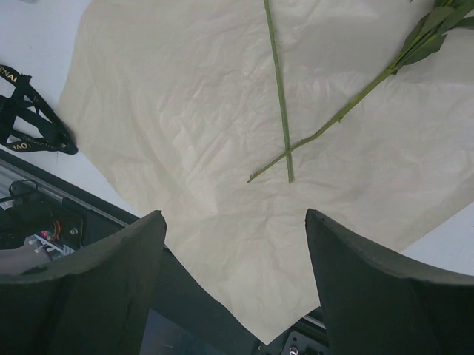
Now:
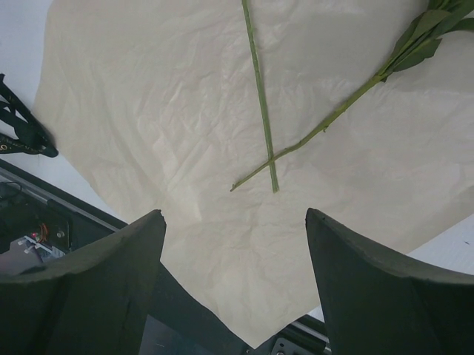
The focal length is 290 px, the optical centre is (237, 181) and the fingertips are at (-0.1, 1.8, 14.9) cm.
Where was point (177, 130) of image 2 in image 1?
[198, 125]
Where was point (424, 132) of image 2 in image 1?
[432, 121]
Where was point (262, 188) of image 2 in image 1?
[278, 179]
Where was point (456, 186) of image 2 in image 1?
[463, 172]
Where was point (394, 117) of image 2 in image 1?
[404, 107]
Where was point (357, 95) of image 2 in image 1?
[370, 87]
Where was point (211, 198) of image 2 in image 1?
[228, 190]
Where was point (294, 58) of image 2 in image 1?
[311, 55]
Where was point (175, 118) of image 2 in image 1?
[196, 113]
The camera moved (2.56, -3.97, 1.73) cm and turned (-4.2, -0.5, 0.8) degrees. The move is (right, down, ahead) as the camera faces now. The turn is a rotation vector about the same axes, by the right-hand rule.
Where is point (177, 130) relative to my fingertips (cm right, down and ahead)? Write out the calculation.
In image 1: (198, 125)
Lens distortion: small
With the camera's turn undone = (198, 125) rotated by (4.2, 0.5, -0.8) degrees = (199, 103)
Parallax in y = 103 - 130 = -27 px
Pixels from centre = 103 - 181 = -78 px
Depth = (focal length · move down - pixels from centre · move ahead) / parallax = (290 · (-3.97) - (-78) · 1.73) / (-27) = (-1151.3 - (-134.94)) / (-27) = -1016.36 / (-27) = 37.6 cm
Right of the camera = (x - centre x) · depth / focal length = (177 - 237) · 37.6 / 290 = -7.8 cm
Down from the camera = (y - centre y) · depth / focal length = (130 - 181) · 37.6 / 290 = -6.6 cm
Offset = (right, down, depth) - fingertips = (-7.8, -6.6, 37.6) - (-0.1, 1.8, 14.9) = (-7.7, -8.4, 22.7) cm
Between the fingers? no
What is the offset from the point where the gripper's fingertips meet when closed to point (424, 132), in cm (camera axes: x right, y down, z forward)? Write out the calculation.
In image 1: (432, 121)
Lens distortion: small
With the camera's turn undone = (432, 121) rotated by (4.2, 0.5, -0.8) degrees = (438, 95)
Parallax in y = 95 - 132 = -37 px
Pixels from centre = 95 - 181 = -86 px
Depth = (focal length · move down - pixels from centre · move ahead) / parallax = (290 · (-3.97) - (-86) · 1.73) / (-37) = (-1151.3 - (-148.78)) / (-37) = -1002.52 / (-37) = 27.1 cm
Right of the camera ≈ 17.7 cm
Down from the camera ≈ -4.6 cm
Offset = (right, down, depth) - fingertips = (17.7, -4.6, 27.1) - (-0.1, 1.8, 14.9) = (17.8, -6.4, 12.2) cm
Between the fingers? no
